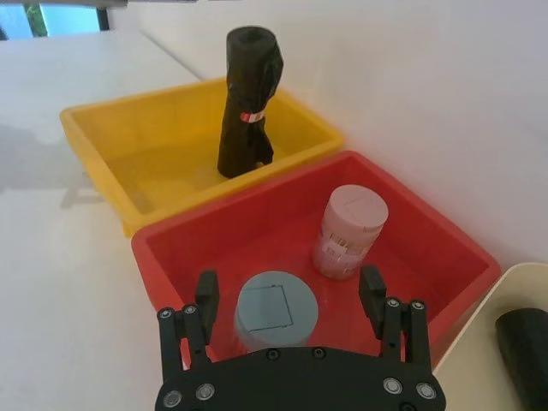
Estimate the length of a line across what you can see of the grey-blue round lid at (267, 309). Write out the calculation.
Physical size ≈ 5.0 cm
Edge pixels: (235, 313), (317, 305)
Apparent size = √((317 − 235)² + (313 − 305)²) = 82 px
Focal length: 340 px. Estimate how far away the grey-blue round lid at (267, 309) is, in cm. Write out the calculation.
Depth = focal length × physical size ÷ apparent size = 340 × 5.0 ÷ 82 = 20.7 cm
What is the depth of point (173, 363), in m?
0.128
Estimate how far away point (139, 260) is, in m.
0.225
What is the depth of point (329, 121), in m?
0.400
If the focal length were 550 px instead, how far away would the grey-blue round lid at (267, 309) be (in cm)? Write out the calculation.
Depth = focal length × physical size ÷ apparent size = 550 × 5.0 ÷ 82 = 33.5 cm
